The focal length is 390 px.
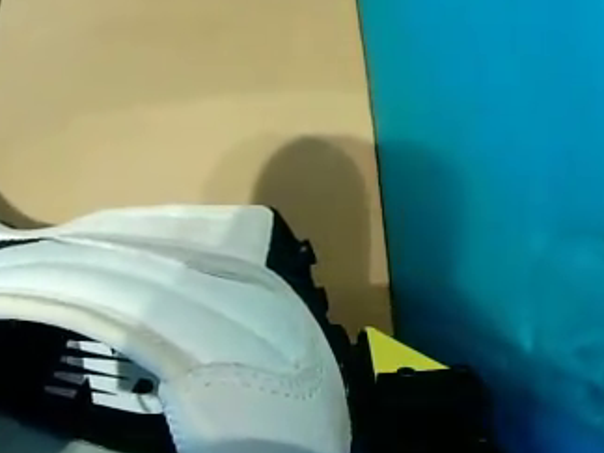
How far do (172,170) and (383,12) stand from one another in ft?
0.366

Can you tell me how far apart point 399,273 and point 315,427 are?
0.103 meters

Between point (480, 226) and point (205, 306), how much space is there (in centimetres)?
6.9

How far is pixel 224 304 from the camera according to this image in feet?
0.250

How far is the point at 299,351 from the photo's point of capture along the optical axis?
7.6 centimetres

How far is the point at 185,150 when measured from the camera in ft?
0.540

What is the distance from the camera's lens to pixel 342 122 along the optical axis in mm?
170

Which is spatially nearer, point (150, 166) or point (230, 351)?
point (230, 351)

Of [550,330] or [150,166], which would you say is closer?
[550,330]

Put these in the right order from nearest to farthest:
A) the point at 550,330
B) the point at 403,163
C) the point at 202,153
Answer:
the point at 550,330
the point at 403,163
the point at 202,153

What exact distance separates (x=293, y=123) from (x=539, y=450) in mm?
152

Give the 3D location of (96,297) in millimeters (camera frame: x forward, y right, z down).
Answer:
(75, -44, 16)

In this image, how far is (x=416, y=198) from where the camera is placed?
5.33 inches

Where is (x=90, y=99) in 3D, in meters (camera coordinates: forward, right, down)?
(0.160, -0.102, -0.057)

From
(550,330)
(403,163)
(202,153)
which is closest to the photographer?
(550,330)

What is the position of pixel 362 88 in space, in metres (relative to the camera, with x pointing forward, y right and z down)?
(0.170, 0.027, -0.063)

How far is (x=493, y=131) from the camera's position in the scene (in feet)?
0.267

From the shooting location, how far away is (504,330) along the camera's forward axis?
0.280 feet

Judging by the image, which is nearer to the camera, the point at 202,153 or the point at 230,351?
the point at 230,351

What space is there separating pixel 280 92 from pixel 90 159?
94mm

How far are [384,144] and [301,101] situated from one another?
0.042 m

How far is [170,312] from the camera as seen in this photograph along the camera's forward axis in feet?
0.241

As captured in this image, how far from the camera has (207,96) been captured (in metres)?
0.165
